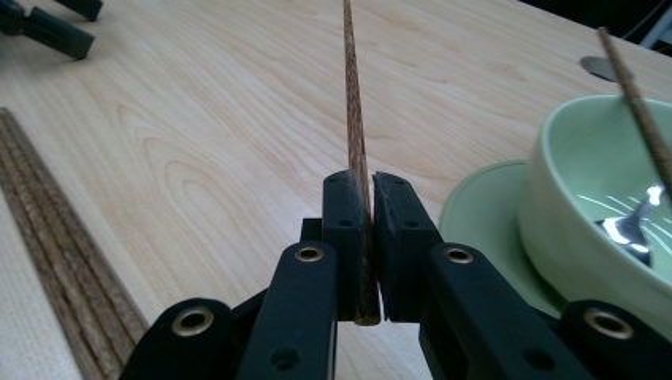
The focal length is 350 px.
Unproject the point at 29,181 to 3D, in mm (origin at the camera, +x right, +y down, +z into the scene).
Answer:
(-179, -5, 200)

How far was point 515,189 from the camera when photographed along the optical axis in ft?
0.710

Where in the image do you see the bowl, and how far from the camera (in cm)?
[571,206], 12.5 cm

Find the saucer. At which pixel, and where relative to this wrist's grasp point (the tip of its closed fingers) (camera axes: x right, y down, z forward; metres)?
(484,206), offset (0.080, 0.004, 0.093)

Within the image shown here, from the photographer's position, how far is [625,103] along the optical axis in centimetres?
17.5

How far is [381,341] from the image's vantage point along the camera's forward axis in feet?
0.513

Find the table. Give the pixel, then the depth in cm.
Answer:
[198,119], 24.7 cm

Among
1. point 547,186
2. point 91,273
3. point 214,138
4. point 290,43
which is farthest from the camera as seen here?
point 290,43

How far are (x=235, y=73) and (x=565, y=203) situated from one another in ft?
0.833

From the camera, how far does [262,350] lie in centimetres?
5.0

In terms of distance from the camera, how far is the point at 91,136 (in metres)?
0.228

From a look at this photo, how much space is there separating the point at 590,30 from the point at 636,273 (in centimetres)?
40.2

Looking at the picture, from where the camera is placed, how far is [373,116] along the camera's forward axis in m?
0.262

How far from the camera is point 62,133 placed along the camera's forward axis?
0.228 metres

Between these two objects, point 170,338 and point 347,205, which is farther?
point 347,205

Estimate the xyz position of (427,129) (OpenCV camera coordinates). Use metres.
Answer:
(0.068, -0.045, 0.257)

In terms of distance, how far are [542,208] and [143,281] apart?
0.609 feet

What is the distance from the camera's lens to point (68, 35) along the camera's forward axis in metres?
0.268

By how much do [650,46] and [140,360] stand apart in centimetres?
192.6

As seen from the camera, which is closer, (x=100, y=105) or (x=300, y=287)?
(x=300, y=287)
